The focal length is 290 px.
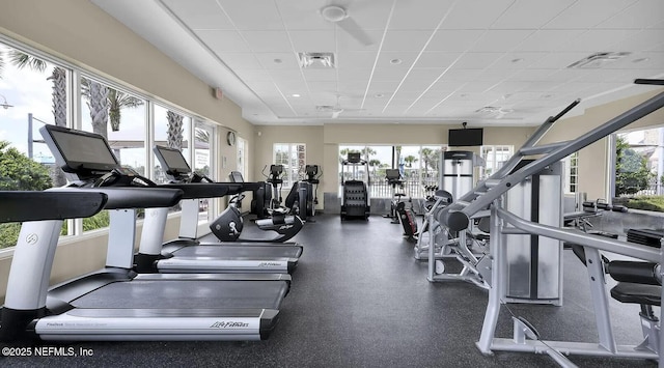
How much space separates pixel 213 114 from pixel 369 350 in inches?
208

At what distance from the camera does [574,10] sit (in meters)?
2.86

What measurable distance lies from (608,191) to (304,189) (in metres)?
6.87

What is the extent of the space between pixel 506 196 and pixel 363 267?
1797mm

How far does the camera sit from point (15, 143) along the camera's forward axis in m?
2.54

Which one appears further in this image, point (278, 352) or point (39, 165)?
point (39, 165)

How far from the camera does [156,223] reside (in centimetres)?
310

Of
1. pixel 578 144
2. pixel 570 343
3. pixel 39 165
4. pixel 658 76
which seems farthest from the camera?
pixel 658 76

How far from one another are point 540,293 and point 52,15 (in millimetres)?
4931

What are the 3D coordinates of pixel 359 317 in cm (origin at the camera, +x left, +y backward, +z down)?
(-22, -232, 108)

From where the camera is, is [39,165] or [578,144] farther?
[39,165]

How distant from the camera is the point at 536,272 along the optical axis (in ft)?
8.45

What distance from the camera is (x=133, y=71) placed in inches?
137

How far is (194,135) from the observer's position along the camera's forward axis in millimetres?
5445

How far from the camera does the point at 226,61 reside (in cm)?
427

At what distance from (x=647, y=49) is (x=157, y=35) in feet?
20.4

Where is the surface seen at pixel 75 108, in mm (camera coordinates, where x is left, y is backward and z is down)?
(2677, -3004, -790)

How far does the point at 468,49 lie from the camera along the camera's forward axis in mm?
3723

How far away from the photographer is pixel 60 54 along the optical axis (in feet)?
8.54

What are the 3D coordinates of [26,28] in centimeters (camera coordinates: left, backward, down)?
(242, -228, -123)

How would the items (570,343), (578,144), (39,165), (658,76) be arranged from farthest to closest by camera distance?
1. (658,76)
2. (39,165)
3. (570,343)
4. (578,144)

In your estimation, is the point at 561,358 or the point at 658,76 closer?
the point at 561,358

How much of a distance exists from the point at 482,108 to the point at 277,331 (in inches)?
272
